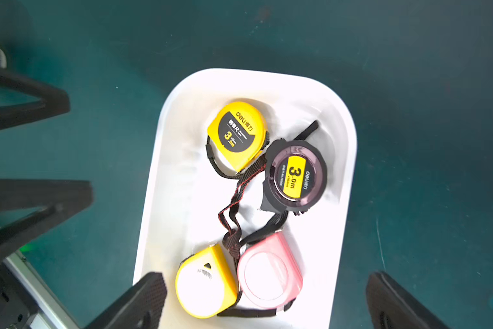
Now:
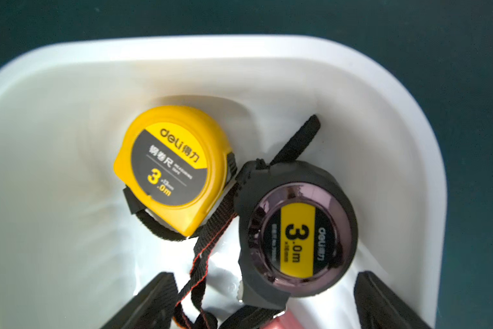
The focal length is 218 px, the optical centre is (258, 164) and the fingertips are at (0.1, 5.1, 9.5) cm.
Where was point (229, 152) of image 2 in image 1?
[267, 131]
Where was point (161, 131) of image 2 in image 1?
[237, 113]
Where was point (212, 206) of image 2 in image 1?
[252, 157]
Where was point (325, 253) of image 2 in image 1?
[307, 186]
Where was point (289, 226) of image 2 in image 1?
[291, 167]
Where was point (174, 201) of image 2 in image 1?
[235, 150]
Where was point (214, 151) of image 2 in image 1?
[260, 127]
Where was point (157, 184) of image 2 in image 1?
[228, 139]
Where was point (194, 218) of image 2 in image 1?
[243, 161]
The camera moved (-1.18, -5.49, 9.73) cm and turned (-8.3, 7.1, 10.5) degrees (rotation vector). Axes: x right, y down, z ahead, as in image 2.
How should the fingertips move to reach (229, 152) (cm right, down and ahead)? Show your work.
Same point in image 1: (267, 131)
Lens distortion: small, but non-square pixels can throw off triangulation
Depth ~ 11.7 cm
Right of the camera = (x - centre x) * depth / focal length = (229 - 258) * 11.7 / 218 = -1.6 cm
Down from the camera = (y - centre y) * depth / focal length = (152 - 164) * 11.7 / 218 = -0.6 cm
Offset = (right, down, depth) - fingertips = (-1.6, -0.6, 11.7) - (0.1, 5.1, 9.5) = (-1.7, -5.7, 2.2) cm
Would closing now pinch that exact spot? no
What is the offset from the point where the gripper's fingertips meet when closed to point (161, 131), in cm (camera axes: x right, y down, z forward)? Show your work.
Same point in image 1: (237, 113)
Lens distortion: small, but non-square pixels can throw off triangulation
Depth ~ 10.4 cm
Right of the camera = (x - centre x) * depth / focal length = (161 - 258) * 10.4 / 218 = -4.6 cm
Down from the camera = (y - centre y) * depth / focal length = (131 - 164) * 10.4 / 218 = -1.6 cm
Offset = (right, down, depth) - fingertips = (-4.6, -1.6, 10.4) - (0.1, 5.1, 9.5) = (-4.7, -6.7, 0.9) cm
Would closing now pinch that exact spot? no
